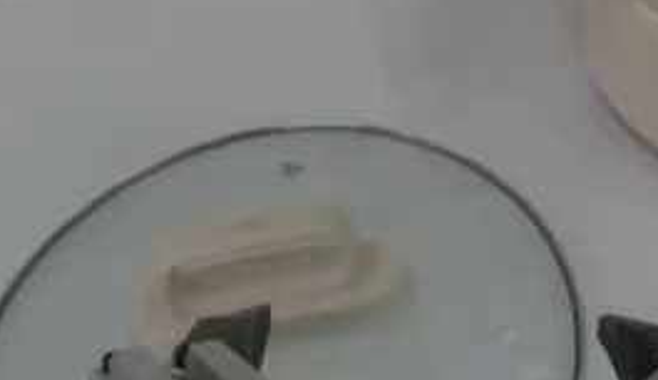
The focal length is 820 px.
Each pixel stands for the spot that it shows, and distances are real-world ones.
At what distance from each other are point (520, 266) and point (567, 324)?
3.8 cm

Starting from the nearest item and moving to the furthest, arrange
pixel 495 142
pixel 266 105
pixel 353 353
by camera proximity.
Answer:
pixel 353 353, pixel 495 142, pixel 266 105

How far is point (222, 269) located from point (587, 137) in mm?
229

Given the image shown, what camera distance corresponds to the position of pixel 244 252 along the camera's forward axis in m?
0.354

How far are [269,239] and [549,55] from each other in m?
0.266

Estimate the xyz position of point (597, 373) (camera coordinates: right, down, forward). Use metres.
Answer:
(0.116, 0.079, 0.349)

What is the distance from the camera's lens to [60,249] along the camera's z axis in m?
0.440

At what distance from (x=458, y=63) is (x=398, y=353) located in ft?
0.758

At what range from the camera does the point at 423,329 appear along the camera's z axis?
14.78 inches

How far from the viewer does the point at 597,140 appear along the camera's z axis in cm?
46.0

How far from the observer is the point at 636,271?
1.273ft

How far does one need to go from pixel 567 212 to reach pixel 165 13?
0.344m

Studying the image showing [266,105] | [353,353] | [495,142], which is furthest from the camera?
[266,105]

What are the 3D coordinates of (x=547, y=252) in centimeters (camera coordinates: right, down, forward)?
(10.7, 3.0, 39.5)

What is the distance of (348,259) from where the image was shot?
1.192 ft

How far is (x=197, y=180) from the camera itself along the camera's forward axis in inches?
18.38

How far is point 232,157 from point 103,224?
79mm

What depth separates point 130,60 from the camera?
0.573 m

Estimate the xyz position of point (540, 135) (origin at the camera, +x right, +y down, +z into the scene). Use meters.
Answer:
(0.124, -0.032, 0.469)

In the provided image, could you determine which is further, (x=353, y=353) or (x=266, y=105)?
(x=266, y=105)

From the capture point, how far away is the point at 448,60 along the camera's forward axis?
21.00 inches

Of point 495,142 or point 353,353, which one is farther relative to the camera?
point 495,142

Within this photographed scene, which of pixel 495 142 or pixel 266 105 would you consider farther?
pixel 266 105
